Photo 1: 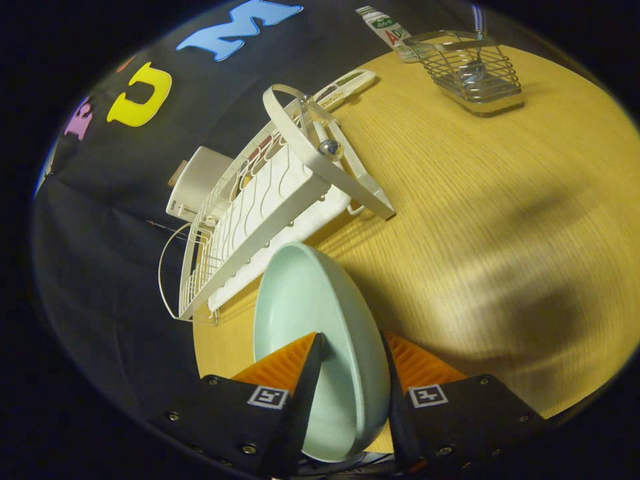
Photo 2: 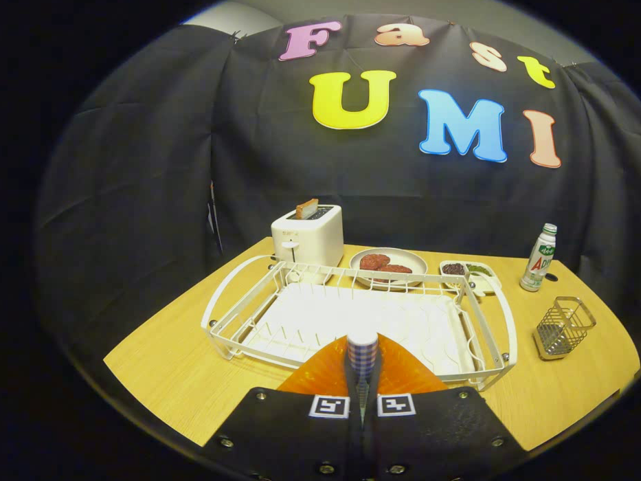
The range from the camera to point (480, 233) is 28.7 in.
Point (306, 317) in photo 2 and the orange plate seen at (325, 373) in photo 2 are 13.8 in apart.
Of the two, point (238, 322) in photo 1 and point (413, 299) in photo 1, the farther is point (238, 322) in photo 1.
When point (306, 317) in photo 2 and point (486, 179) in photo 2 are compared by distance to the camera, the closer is point (306, 317) in photo 2.
